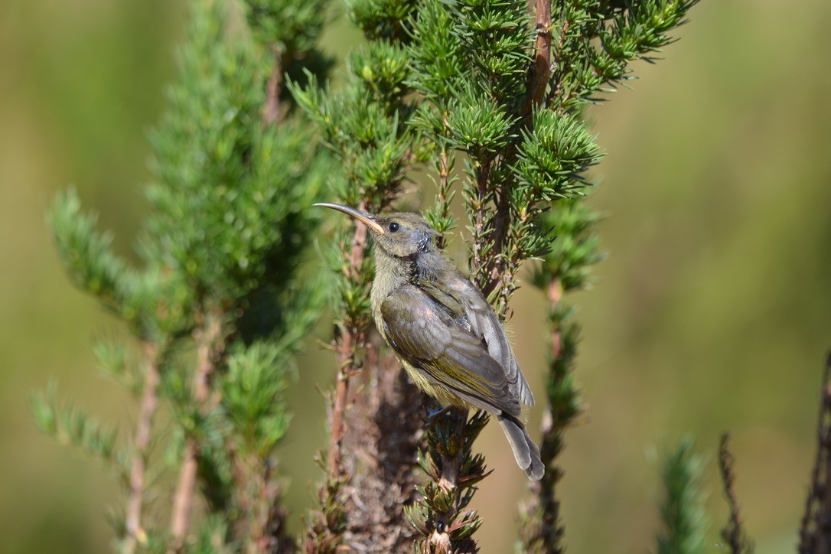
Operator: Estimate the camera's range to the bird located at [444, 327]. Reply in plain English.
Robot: Depth: 38.4 centimetres.
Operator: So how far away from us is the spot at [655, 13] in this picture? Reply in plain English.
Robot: Looks like 31.3 centimetres.
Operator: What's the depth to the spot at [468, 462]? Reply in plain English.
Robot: Approximately 32.1 centimetres.
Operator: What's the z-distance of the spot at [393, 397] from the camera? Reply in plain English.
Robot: The depth is 37.3 centimetres.
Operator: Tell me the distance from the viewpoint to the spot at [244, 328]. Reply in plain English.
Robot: The depth is 41.2 centimetres.
